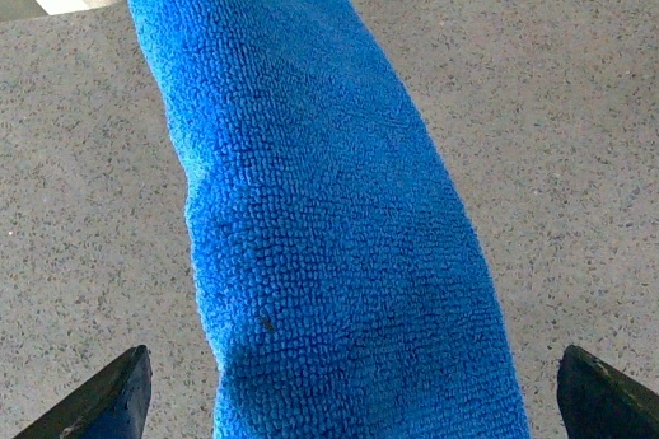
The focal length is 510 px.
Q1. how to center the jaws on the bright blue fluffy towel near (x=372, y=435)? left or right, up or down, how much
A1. right 0.5 centimeters and down 1.5 centimeters

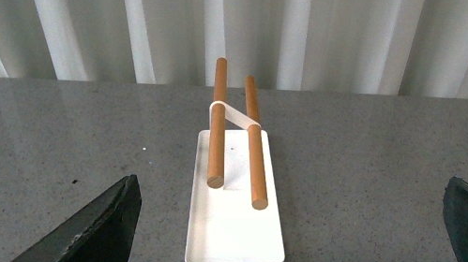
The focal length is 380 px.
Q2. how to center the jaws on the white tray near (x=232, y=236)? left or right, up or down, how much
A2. left 3.4 centimeters and down 26.1 centimeters

